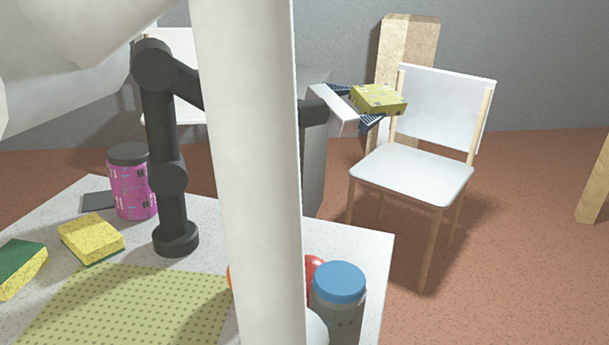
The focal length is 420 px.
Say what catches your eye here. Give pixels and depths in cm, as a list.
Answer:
- box (377, 99): 76.1 cm
- sponge (15, 266): 65.9 cm
- tile (98, 201): 88.9 cm
- jar (339, 301): 52.7 cm

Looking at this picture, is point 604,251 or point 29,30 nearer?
point 29,30

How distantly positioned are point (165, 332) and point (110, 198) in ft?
1.308

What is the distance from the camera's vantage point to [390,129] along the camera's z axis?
6.653ft

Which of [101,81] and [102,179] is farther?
[102,179]

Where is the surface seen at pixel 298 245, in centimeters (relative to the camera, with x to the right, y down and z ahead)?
(-0.5, 6.5, 37.5)

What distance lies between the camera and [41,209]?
2.829 ft

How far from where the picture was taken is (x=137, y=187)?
800mm

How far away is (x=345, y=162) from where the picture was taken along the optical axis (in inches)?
112.39

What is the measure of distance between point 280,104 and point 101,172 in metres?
2.614

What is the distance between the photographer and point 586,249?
2.137 metres

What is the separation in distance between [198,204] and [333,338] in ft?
1.506

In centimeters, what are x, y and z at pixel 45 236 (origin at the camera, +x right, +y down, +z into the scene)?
(-48.6, 12.0, 78.8)

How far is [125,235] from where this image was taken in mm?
799

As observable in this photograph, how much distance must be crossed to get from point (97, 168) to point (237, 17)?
269.7 cm

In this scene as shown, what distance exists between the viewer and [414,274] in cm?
191.9

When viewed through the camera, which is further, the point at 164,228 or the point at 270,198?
the point at 164,228

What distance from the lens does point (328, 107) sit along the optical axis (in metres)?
0.704
